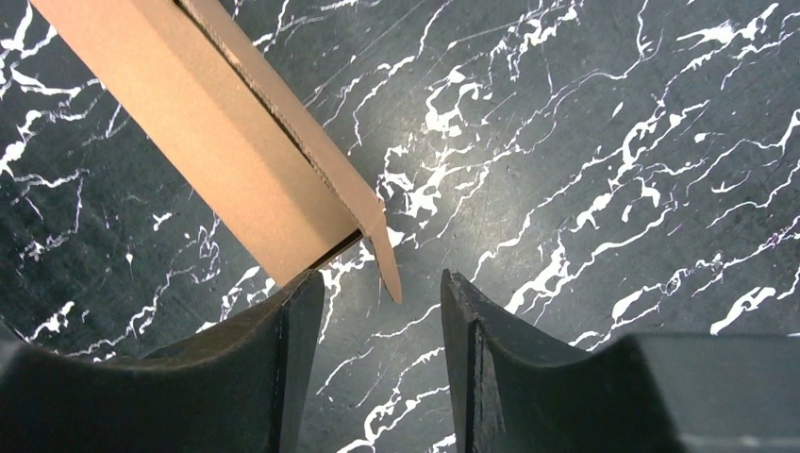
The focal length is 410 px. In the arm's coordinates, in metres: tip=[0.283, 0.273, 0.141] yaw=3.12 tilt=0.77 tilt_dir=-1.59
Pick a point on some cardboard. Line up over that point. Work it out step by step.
Cardboard: at (175, 61)
Where the gripper would land: (388, 237)
Gap right in the picture ≈ -0.083 m
Gap up in the picture ≈ 0.084 m
Picture right, in the arm's axes = (cos(yaw), sin(yaw)) = (cos(3.12), sin(3.12)) = (-1.000, 0.022)
Picture up, in the arm's axes = (-sin(yaw), cos(yaw)) = (-0.022, -1.000)
Move = gap right × picture right + gap up × picture up = -0.083 × (-1.000, 0.022) + 0.084 × (-0.022, -1.000) = (0.081, -0.086) m
New position = tip + move = (0.283, 0.273) + (0.081, -0.086) = (0.364, 0.187) m
Length of the move = √(0.081² + (-0.086)²) = 0.118 m
Lined up already (within 0.02 m)? 0.118 ≥ 0.02, so no
